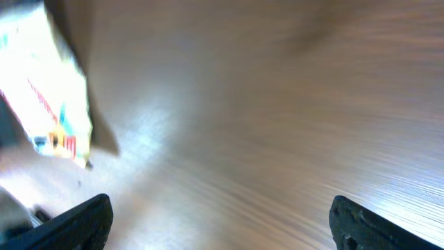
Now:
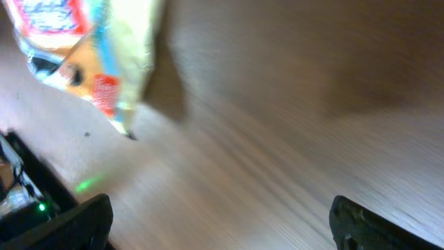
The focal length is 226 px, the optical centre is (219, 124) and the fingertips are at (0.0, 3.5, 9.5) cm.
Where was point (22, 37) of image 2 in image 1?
[28, 133]
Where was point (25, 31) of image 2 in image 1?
[29, 129]
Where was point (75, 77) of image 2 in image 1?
[54, 140]
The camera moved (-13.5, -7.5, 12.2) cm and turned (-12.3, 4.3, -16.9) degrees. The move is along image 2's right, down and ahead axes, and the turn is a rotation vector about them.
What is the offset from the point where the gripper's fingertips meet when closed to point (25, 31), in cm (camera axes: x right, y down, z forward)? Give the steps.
In image 1: (29, 129)
Lens distortion: small, but there's too little parallax to triangulate reliably
Depth by eye ≈ 15.7 cm
Right of the camera ≈ -13.7 cm
Down from the camera ≈ -6.5 cm
Offset = (right, down, depth) − fingertips = (-13.7, -6.5, 15.7) − (0.0, 3.5, 9.5) = (-13.7, -10.0, 6.2) cm
Would closing now pinch that exact spot? no
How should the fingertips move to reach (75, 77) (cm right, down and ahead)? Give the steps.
In image 1: (54, 140)
Lens distortion: too large to triangulate
Depth by eye ≈ 16.1 cm
Right of the camera ≈ -10.4 cm
Down from the camera ≈ -3.4 cm
Offset = (right, down, depth) − fingertips = (-10.4, -3.4, 16.1) − (0.0, 3.5, 9.5) = (-10.4, -6.9, 6.6) cm
Would closing now pinch that exact spot? no
